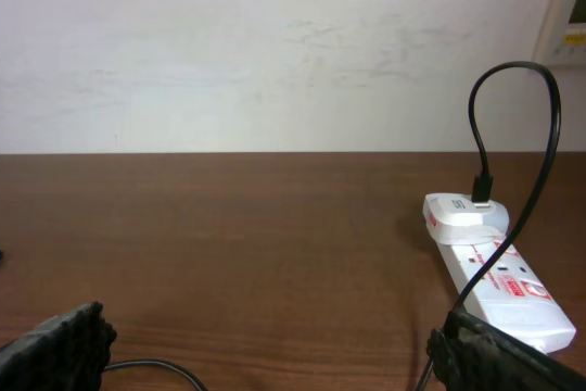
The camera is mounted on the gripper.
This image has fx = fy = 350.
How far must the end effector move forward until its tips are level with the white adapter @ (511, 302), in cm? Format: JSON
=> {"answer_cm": 14.7}
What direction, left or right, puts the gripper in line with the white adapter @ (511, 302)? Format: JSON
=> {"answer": "right"}
